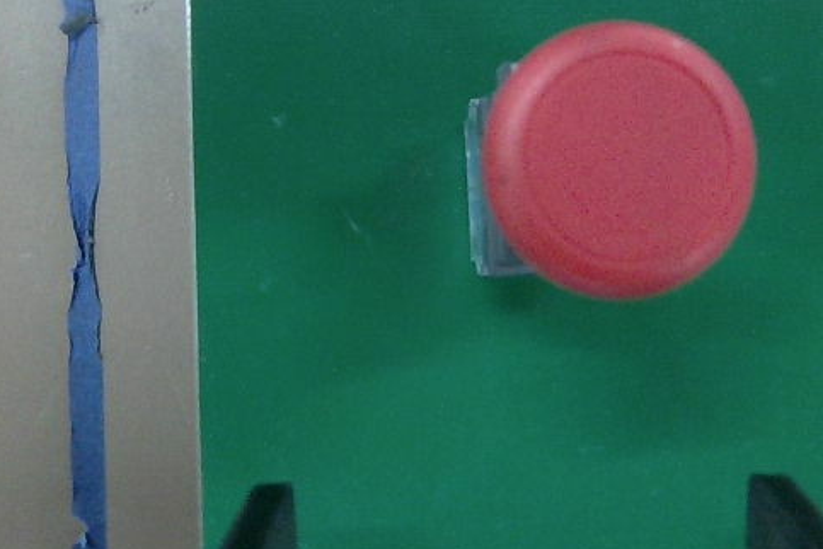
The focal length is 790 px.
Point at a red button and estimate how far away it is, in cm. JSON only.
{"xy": [619, 156], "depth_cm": 12.9}
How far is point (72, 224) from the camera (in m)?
0.239
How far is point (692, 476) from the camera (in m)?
0.182
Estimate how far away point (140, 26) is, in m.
0.241
